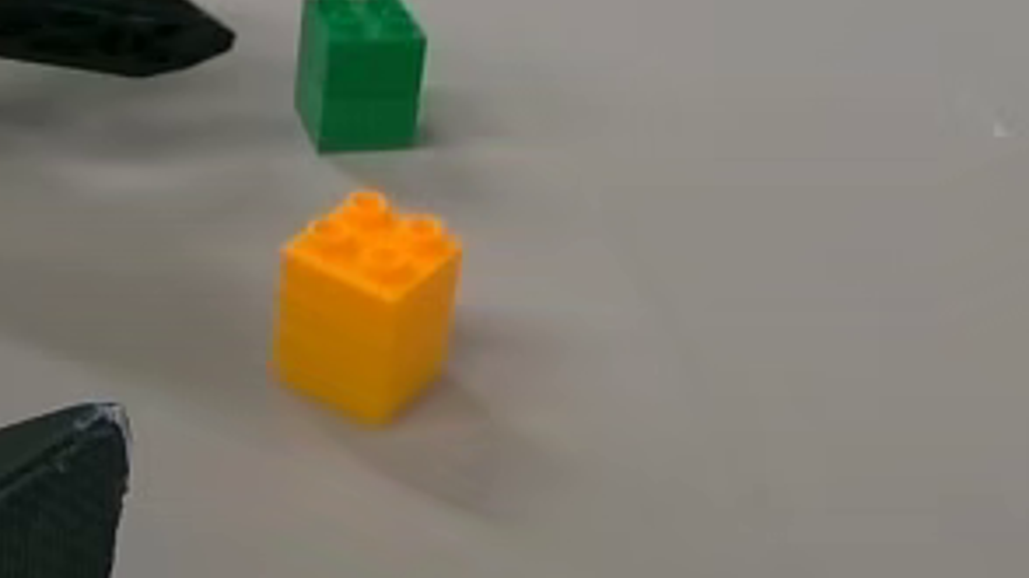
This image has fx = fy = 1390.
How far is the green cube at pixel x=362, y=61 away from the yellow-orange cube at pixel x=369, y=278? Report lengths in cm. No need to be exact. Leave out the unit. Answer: 12
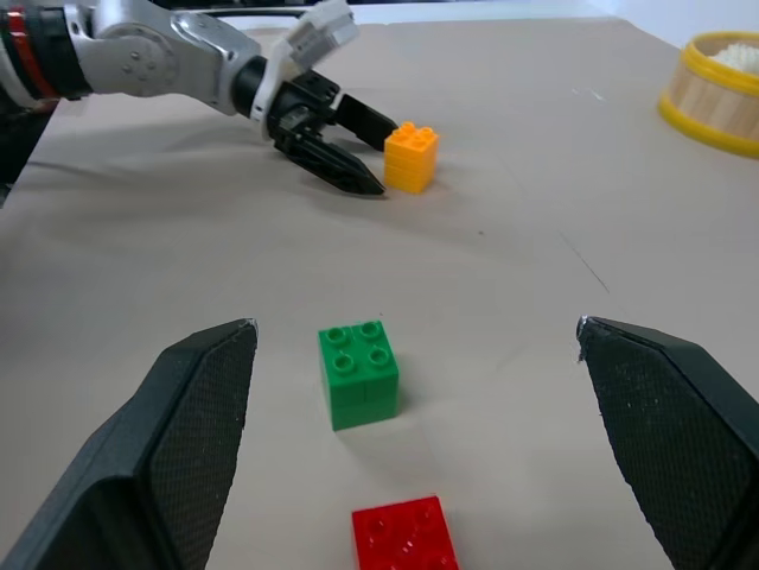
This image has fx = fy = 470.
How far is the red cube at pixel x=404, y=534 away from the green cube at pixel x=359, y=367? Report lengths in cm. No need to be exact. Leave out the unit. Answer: 7
